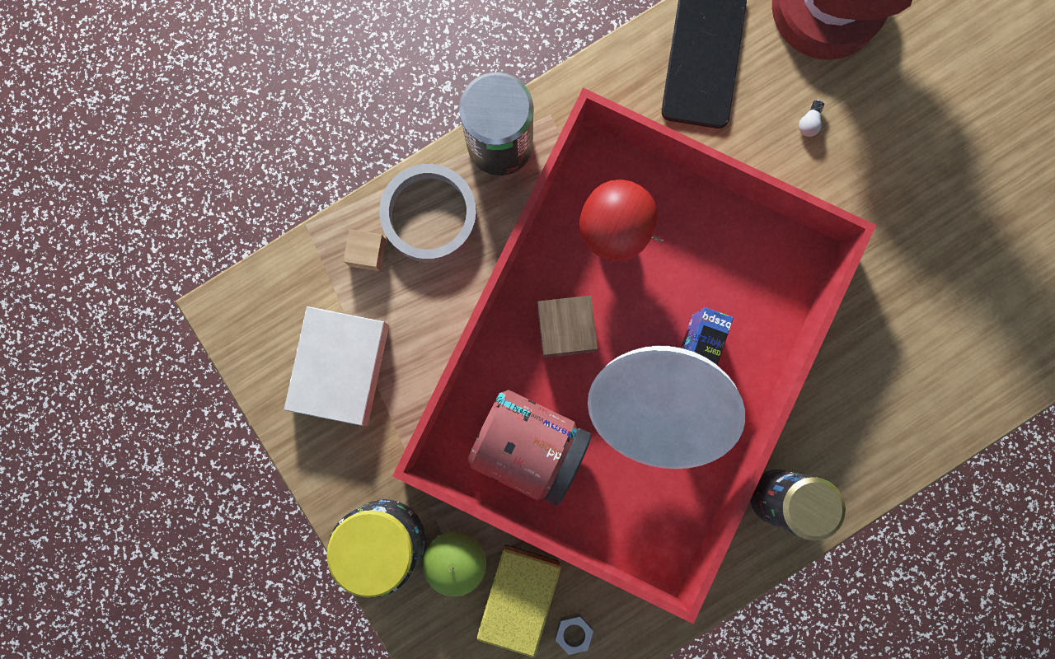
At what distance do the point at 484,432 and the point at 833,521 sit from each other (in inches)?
12.20

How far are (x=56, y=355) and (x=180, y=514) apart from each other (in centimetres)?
38.8

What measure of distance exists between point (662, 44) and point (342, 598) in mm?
1256

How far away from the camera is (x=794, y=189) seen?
0.920 metres

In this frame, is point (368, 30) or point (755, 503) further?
point (368, 30)

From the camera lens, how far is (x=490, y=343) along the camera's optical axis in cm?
97.9

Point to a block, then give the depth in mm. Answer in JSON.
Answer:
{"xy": [567, 326], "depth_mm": 930}

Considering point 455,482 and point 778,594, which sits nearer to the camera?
point 455,482

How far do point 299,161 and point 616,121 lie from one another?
1116mm

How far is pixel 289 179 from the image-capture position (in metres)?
1.926

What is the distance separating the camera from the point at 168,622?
1852 millimetres

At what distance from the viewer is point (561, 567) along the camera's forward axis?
96.3 cm

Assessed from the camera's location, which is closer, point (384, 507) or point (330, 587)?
point (384, 507)

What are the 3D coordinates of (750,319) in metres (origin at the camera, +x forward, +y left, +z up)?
(0.981, -0.220, 0.010)

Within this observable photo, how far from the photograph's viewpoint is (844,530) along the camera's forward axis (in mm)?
966

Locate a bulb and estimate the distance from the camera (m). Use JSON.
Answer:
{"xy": [812, 119], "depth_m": 0.980}

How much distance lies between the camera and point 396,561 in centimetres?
86.6

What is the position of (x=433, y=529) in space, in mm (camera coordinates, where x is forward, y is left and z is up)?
(967, 91, -194)

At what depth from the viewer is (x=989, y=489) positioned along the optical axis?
1.872 m
